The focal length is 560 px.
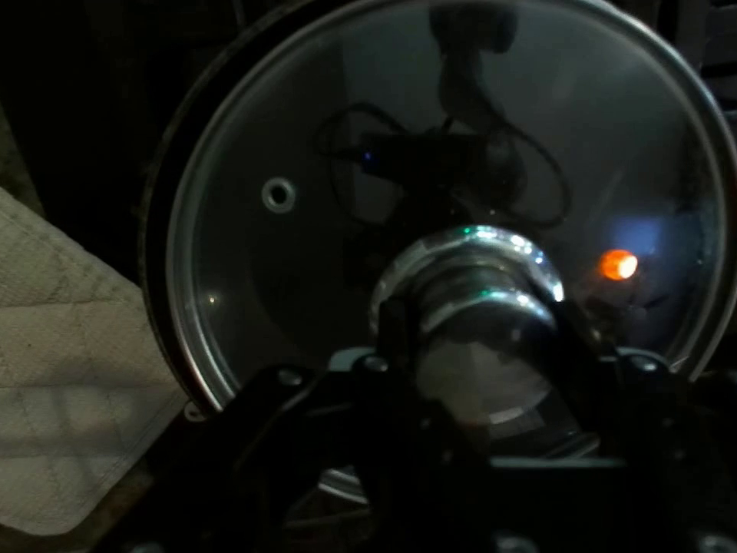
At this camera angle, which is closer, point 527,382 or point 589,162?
point 527,382

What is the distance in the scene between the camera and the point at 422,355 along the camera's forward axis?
0.15 m

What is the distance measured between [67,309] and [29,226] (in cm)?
4.5

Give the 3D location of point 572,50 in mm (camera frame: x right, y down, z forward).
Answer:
(60, -67, 166)

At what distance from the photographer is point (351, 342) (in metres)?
0.20

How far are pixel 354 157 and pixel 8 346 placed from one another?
232 millimetres

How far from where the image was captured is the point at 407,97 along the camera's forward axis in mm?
170

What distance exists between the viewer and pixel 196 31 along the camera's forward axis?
0.22m

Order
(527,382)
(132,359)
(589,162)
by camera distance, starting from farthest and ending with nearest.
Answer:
(132,359) → (589,162) → (527,382)

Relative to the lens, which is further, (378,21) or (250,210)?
(250,210)

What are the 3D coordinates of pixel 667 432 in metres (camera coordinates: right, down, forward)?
(0.050, 0.026, 0.095)

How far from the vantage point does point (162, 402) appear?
0.31 m

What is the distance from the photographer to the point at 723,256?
18.9 cm

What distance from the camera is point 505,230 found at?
188 millimetres

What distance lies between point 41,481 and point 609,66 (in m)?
0.37

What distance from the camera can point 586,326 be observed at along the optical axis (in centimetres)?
14.7

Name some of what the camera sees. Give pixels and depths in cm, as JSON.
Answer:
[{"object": "black pan", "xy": [156, 253], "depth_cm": 18.3}, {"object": "lid", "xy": [307, 268], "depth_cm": 19.2}]
